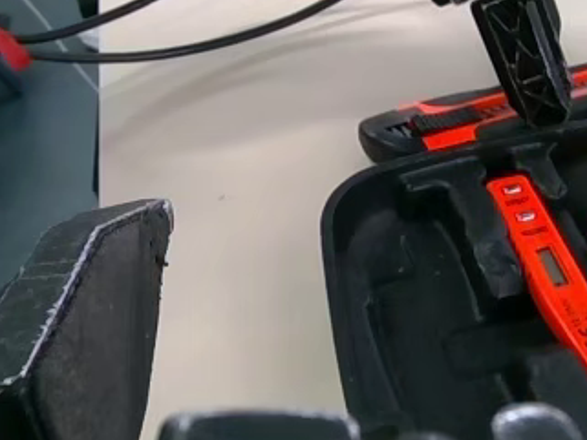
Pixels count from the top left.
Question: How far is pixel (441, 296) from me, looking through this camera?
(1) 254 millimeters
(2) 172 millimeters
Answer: (1)

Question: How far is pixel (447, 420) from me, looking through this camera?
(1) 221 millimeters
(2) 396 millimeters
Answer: (1)

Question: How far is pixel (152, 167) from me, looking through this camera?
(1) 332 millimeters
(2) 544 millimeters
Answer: (1)

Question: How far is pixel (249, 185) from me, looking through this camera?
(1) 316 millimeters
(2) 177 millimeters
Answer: (1)

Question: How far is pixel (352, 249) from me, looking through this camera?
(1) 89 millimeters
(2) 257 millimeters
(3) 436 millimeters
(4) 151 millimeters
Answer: (2)

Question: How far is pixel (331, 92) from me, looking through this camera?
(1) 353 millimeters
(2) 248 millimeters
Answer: (1)

